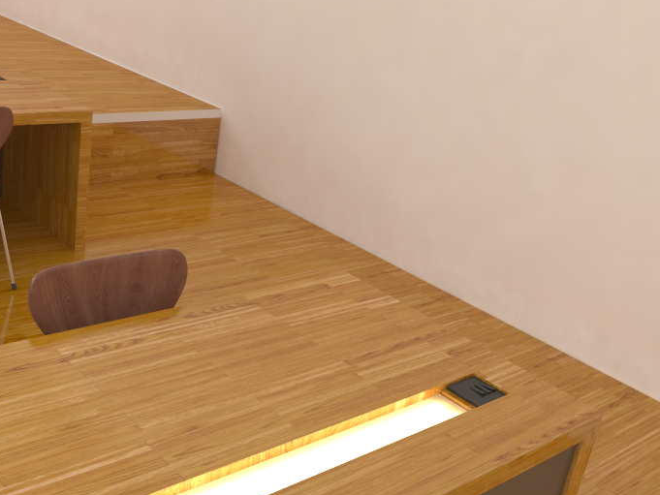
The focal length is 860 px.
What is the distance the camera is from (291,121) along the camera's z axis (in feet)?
14.5

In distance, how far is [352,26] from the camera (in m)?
4.03

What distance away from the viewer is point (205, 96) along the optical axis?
4.91 m

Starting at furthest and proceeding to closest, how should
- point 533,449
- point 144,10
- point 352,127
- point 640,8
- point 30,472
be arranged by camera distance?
1. point 144,10
2. point 352,127
3. point 640,8
4. point 533,449
5. point 30,472

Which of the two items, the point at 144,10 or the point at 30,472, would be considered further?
the point at 144,10

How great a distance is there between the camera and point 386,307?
2065 millimetres

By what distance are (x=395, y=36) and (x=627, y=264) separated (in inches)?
56.3

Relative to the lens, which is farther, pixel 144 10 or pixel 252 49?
pixel 144 10

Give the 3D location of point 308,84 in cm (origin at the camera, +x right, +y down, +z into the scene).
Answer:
(-11, -81, 429)

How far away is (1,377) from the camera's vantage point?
1.51 metres

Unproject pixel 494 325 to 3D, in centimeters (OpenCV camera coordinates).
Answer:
(68, 32, 357)

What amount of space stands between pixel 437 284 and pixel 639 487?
4.71 ft

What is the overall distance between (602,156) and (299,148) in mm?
1658

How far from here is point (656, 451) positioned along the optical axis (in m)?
2.84

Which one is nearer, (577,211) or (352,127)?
(577,211)

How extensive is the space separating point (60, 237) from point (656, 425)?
2463 mm

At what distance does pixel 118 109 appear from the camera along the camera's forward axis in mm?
4424

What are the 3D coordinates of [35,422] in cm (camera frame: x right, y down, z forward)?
(-49, 29, 140)

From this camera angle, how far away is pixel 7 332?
2.85 meters

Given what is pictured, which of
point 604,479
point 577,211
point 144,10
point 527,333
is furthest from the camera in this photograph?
point 144,10

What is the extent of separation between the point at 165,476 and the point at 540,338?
2.45 m

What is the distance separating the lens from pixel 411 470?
145cm

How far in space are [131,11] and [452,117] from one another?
260cm
